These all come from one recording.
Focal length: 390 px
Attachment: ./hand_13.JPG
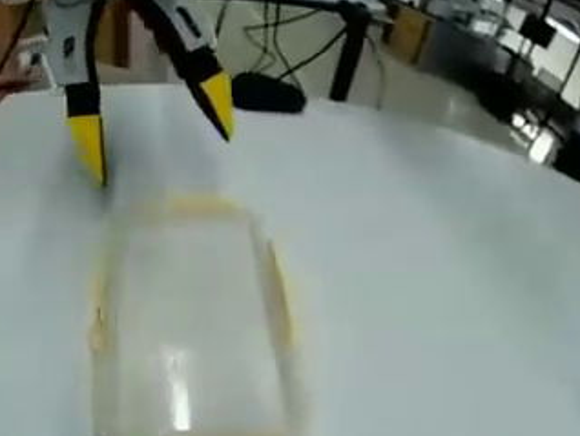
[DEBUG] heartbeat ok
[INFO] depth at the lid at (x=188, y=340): 19.8 cm
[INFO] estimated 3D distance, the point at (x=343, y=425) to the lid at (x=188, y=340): 9.8 cm
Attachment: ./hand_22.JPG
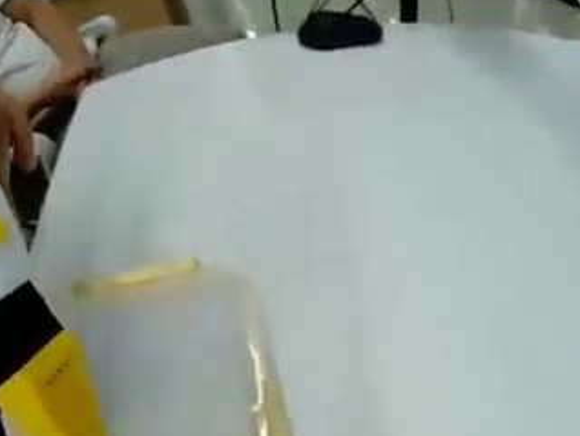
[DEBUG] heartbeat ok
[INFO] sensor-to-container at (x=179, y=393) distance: 19.4 cm
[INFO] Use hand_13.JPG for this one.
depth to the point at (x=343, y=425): 18.4 cm
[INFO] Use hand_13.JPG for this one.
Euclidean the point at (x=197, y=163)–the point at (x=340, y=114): 23.9 cm
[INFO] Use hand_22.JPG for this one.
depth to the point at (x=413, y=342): 20.3 cm
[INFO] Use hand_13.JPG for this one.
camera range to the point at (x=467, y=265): 32.5 cm
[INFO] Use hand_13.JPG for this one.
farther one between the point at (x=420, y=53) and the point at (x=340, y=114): the point at (x=420, y=53)
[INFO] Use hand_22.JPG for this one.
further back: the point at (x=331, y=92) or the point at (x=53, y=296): the point at (x=331, y=92)
